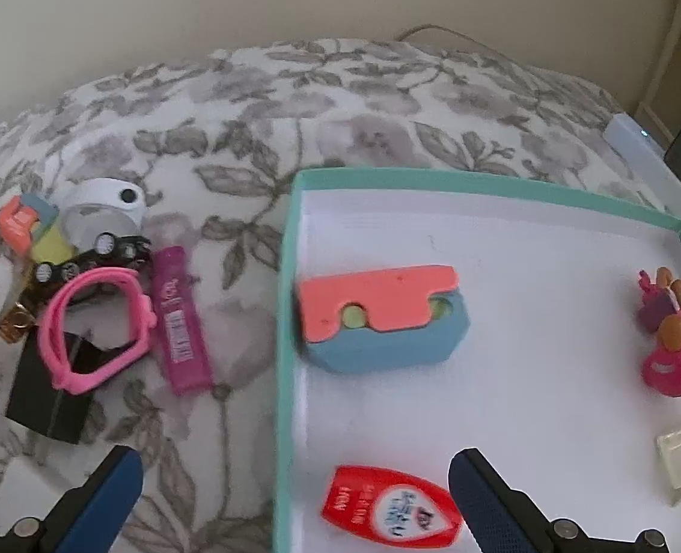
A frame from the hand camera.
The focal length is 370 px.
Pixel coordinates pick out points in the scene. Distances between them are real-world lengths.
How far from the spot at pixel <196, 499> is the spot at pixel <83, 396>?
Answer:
7.5 cm
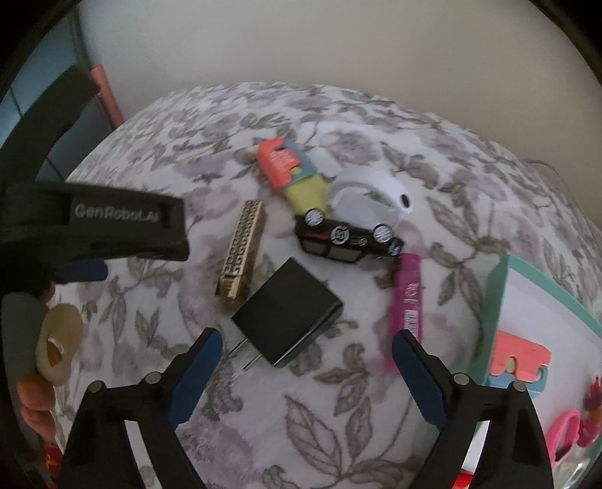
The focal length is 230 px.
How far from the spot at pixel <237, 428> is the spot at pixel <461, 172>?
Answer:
30.6 cm
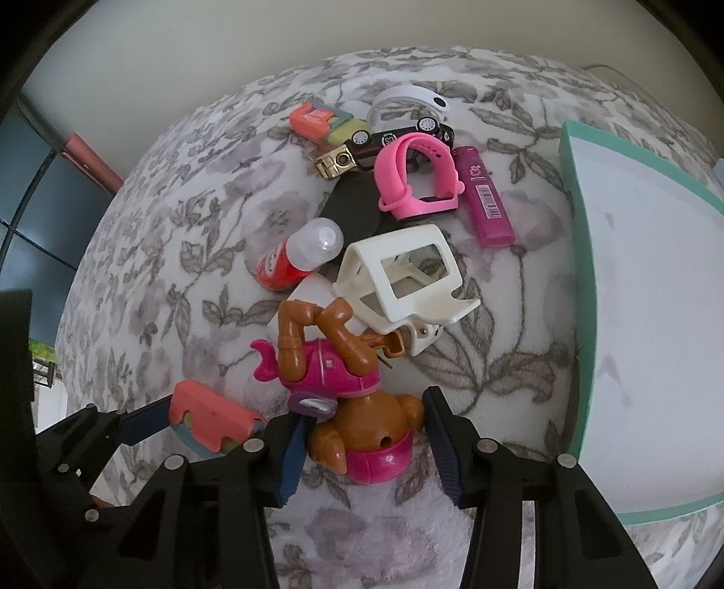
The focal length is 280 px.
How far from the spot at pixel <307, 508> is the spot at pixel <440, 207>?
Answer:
17.0 cm
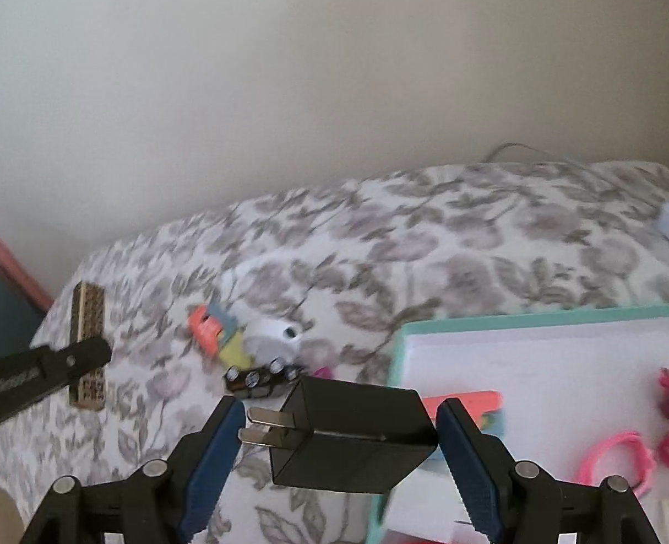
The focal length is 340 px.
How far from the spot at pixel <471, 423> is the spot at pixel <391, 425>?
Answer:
2.6 cm
